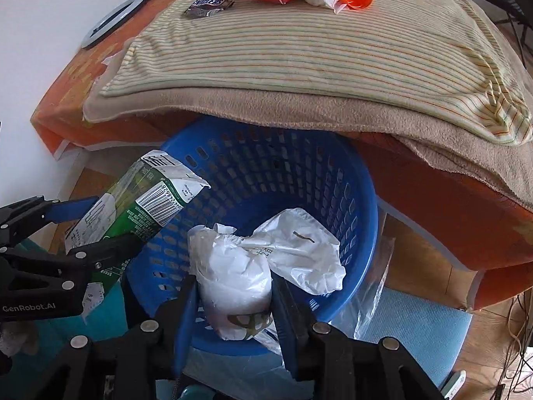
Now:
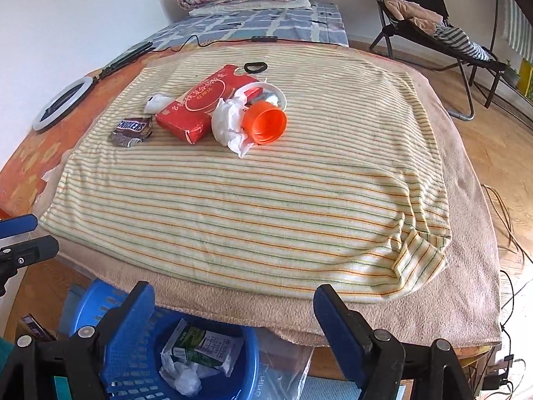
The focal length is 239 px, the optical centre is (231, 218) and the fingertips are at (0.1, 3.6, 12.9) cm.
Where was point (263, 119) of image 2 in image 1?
out of view
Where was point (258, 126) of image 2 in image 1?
out of view
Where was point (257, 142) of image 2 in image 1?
[349, 4]
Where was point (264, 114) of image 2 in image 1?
out of view
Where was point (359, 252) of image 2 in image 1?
[464, 94]
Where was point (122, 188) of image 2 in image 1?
[207, 40]
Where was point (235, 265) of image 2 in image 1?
[356, 80]
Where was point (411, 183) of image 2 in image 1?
[490, 63]
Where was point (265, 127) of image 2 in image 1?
out of view
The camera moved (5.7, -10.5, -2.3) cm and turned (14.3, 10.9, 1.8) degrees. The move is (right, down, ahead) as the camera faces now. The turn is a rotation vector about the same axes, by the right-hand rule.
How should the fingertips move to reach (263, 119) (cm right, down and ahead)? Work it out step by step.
Match in image 1: out of view, so can't triangulate
Depth ≈ 23.7 cm
Right of the camera ≈ 3.4 cm
Down from the camera ≈ -10.6 cm
From the fingertips = (right, down, depth) - fingertips = (3.4, -10.6, 23.7) - (0.1, 3.6, 12.9) = (3.3, -14.2, 10.8) cm
Between the fingers? no
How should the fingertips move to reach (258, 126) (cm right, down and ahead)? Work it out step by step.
Match in image 1: out of view, so can't triangulate
Depth ≈ 24.1 cm
Right of the camera ≈ 2.9 cm
Down from the camera ≈ -9.9 cm
From the fingertips = (right, down, depth) - fingertips = (2.9, -9.9, 24.1) - (0.1, 3.6, 12.9) = (2.8, -13.5, 11.2) cm
Between the fingers? no
